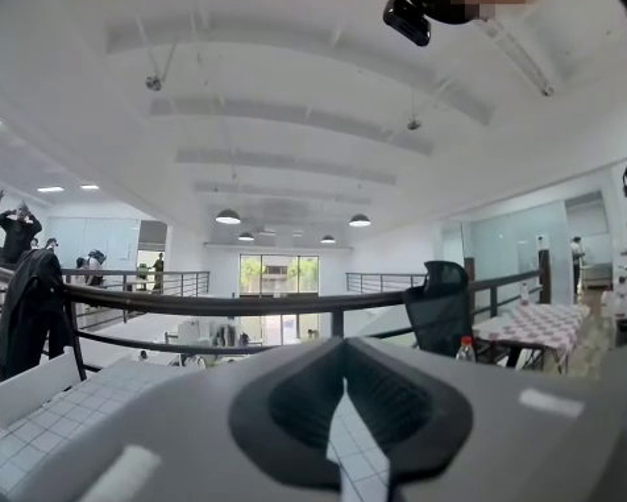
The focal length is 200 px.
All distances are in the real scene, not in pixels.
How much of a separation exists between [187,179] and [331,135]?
3.873 meters

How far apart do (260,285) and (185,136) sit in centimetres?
466.7

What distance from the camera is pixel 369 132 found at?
3.181 metres

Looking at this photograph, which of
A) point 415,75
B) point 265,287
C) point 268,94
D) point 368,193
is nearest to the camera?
point 415,75

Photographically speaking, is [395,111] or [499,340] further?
[395,111]

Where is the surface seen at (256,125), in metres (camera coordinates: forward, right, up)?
(3.149, -1.070, 2.214)

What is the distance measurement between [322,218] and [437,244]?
12.564 ft

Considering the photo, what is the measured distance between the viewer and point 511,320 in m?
0.950

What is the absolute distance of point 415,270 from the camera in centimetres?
432.7

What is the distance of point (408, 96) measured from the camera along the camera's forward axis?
7.407ft

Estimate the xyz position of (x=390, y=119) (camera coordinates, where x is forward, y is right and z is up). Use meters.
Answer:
(2.827, 1.276, 2.265)

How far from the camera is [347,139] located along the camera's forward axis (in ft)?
11.210

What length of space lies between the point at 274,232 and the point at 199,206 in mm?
2520

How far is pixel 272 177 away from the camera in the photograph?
4687 mm

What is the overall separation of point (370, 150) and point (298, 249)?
387.4 cm

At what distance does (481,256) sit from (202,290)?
8.003 m

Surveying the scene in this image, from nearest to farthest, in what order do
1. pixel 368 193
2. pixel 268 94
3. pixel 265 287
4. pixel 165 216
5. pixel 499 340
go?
pixel 499 340
pixel 268 94
pixel 165 216
pixel 368 193
pixel 265 287

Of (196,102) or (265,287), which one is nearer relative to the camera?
(196,102)

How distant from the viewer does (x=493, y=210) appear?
3.461 metres

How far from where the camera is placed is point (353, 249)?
22.137 feet

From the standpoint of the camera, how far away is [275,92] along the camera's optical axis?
2485 mm

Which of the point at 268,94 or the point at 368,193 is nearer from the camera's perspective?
the point at 268,94

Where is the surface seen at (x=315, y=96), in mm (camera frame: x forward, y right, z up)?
(2544, -24, 2339)
